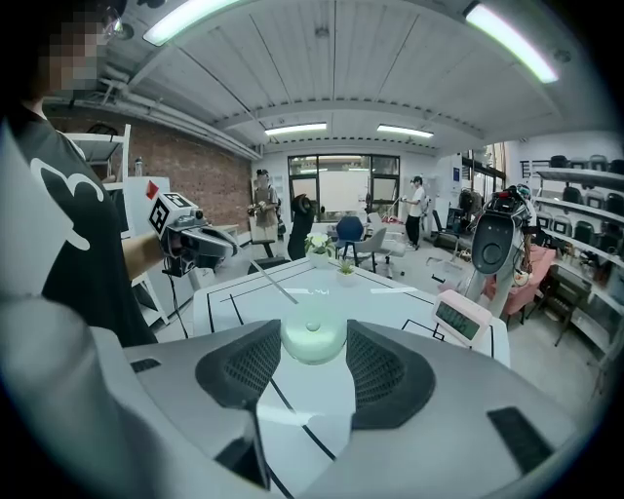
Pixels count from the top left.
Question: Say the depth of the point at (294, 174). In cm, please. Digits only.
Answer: 443.8

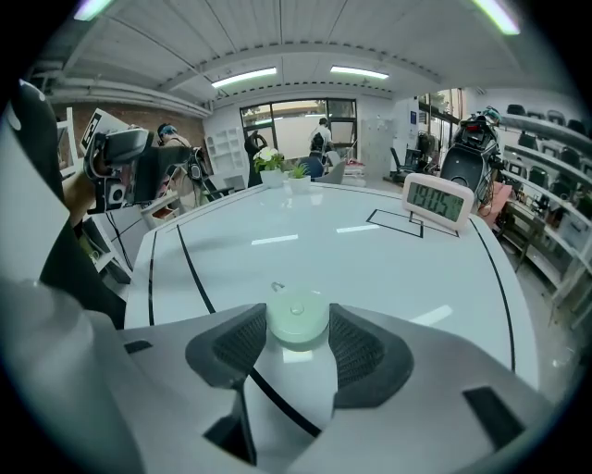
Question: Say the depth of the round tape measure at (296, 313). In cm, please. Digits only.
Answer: 10.3

